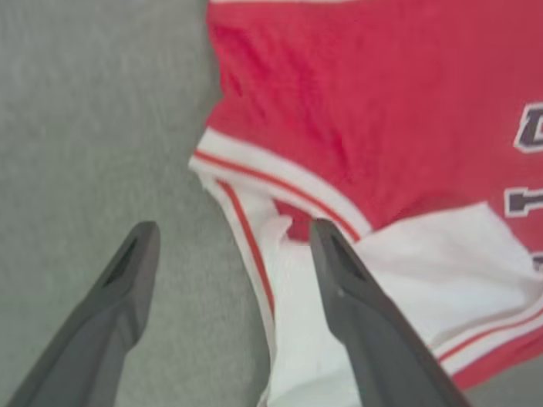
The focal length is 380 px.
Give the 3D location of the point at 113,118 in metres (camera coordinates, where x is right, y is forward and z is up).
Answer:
(-0.071, 0.159, 0.038)

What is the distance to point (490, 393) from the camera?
21.6 cm

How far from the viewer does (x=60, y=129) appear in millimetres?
157

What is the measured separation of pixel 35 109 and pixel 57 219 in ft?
0.166

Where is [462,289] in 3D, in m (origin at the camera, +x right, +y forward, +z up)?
(0.094, 0.193, -0.042)

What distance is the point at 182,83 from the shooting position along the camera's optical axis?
0.160 metres

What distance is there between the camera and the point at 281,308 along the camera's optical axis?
0.179 metres

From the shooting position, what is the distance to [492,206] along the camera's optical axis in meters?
0.193

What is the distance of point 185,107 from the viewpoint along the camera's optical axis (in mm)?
162

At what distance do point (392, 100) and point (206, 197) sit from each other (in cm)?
9.8

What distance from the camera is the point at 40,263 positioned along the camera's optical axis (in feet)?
0.534

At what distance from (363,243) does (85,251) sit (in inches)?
5.11

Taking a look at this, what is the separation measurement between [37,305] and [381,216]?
16.6cm

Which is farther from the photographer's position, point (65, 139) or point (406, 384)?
point (65, 139)

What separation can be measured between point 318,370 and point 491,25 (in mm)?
189

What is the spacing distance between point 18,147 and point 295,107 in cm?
12.7

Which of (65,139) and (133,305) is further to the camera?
(65,139)

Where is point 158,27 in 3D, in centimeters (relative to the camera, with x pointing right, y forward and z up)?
(-5.1, 15.7, 8.0)

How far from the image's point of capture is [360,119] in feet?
0.563

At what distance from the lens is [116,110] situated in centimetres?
15.8
